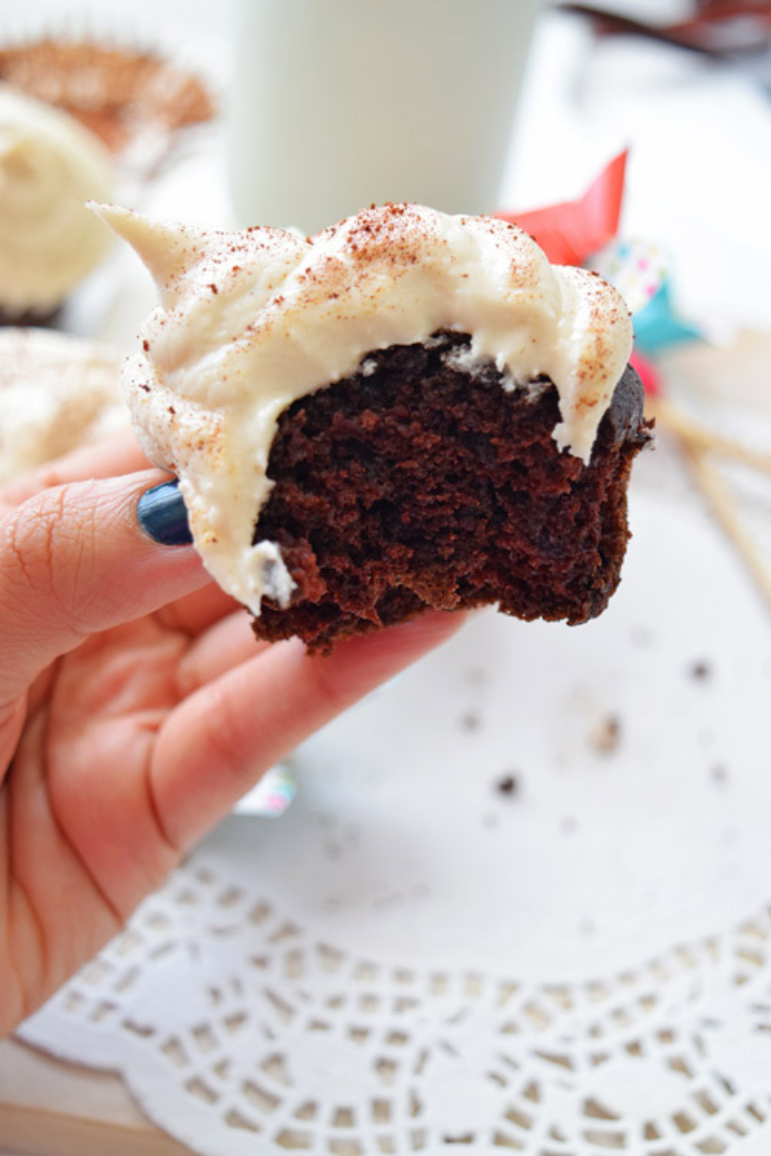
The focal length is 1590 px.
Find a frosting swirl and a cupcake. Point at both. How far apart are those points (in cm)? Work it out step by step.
Frosting swirl: at (327, 330), depth ~ 20.1 cm
Cupcake: at (389, 418), depth ~ 20.7 cm
Offset in the image plane ~ 1.3 cm
Depth offset = 20.7 - 20.1 = 0.6 cm
Distance = sqrt(offset in the image plane**2 + depth offset**2) = sqrt(1.3**2 + 0.6**2) = 1.4 cm
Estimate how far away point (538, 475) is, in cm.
20.8
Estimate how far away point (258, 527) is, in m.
0.202
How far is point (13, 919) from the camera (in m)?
0.242
